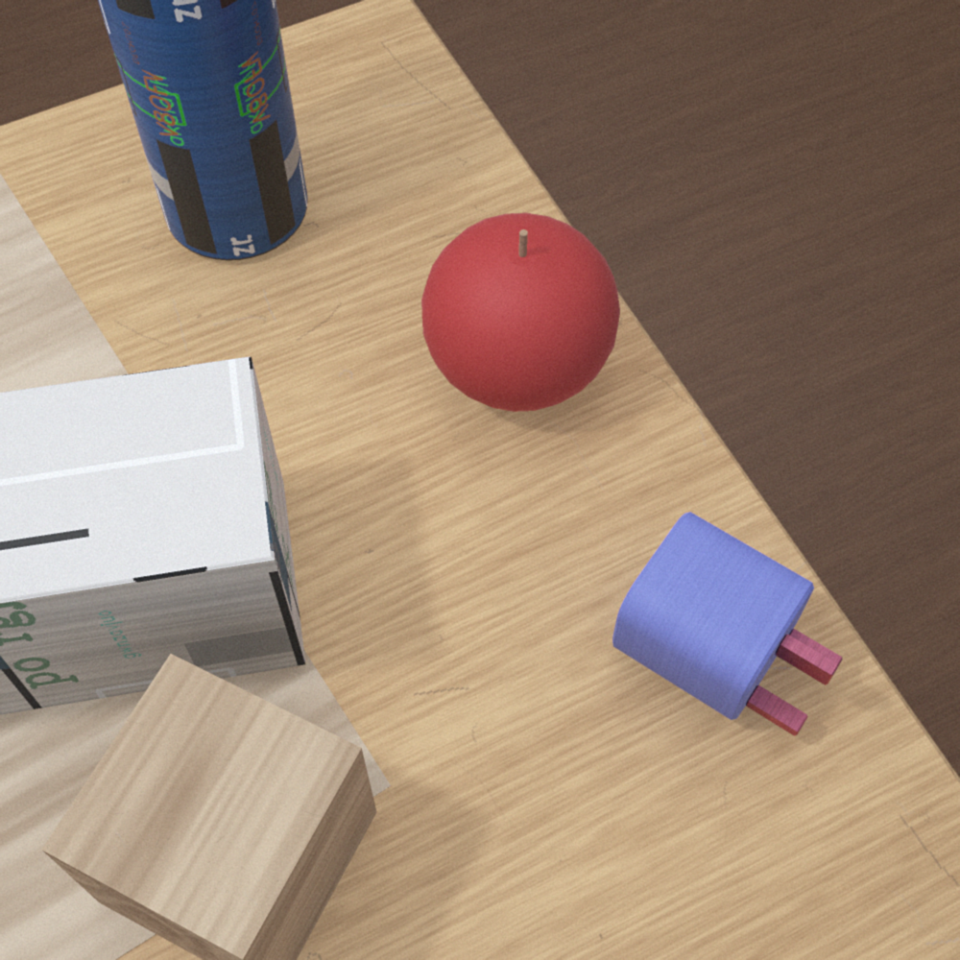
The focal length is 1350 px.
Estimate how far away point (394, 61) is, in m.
0.544
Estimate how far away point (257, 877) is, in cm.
32.6
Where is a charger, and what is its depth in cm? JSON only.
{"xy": [720, 622], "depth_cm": 38.0}
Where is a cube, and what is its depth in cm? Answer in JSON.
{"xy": [217, 819], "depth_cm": 33.3}
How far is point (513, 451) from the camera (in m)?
0.453
